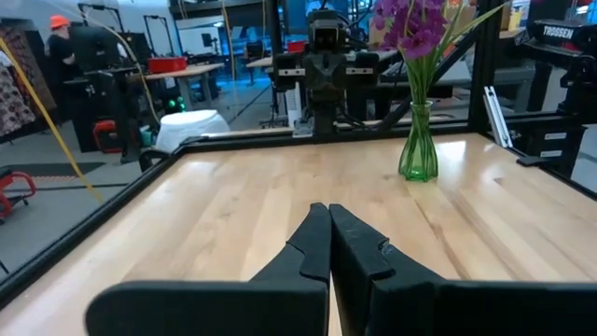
**Question:** Give me the depth of pixel (3, 238). In inches, please.
**Answer:** 84.4 inches

**Question:** Depth reading at pixel (572, 93) in inches?
**Answer:** 27.3 inches

**Question:** Using depth, how far is pixel (3, 238) from pixel (531, 135) in inches?
**Answer:** 121.7 inches

**Question:** Looking at this photo, what's the depth of pixel (358, 142) in inches?
**Answer:** 28.9 inches

**Question:** Which sits closer to the camera, pixel (392, 164) or pixel (77, 49), in this frame?
**Answer:** pixel (392, 164)

